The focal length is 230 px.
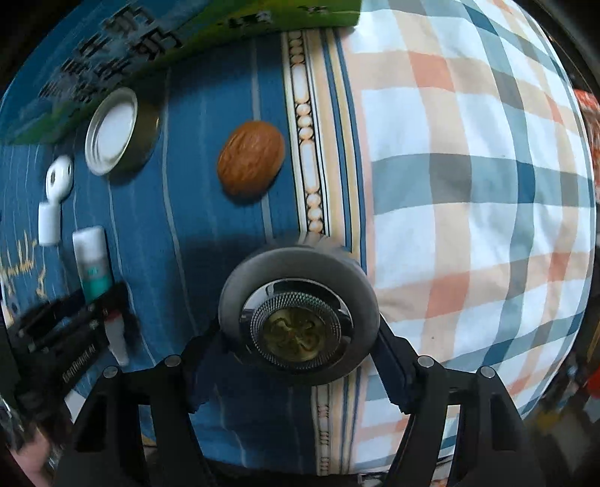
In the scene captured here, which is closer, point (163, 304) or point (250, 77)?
point (250, 77)

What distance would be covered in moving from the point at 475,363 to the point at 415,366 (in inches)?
5.50

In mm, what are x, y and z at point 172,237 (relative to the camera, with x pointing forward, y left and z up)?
(135, 82, 11)

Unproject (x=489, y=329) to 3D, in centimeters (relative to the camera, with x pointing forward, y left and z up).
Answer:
(12.8, -15.1, -5.9)

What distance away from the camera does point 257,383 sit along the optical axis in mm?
155

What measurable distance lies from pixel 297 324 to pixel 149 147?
5.57 inches

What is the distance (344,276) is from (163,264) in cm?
12.5

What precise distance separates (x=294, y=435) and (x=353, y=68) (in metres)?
0.292

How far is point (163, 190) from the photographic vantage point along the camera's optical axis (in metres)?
0.129

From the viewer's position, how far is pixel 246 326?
8.8 centimetres

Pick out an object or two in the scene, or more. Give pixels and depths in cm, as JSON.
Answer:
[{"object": "grey wheel", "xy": [297, 314], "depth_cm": 8.4}]

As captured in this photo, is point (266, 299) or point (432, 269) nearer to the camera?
point (266, 299)

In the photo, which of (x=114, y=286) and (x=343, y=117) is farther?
(x=114, y=286)

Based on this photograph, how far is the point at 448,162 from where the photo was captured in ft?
0.348

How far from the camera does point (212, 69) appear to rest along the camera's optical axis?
106 mm

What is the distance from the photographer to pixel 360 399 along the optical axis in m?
0.151

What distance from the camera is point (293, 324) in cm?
8.5

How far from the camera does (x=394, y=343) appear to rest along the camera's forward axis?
0.081 meters
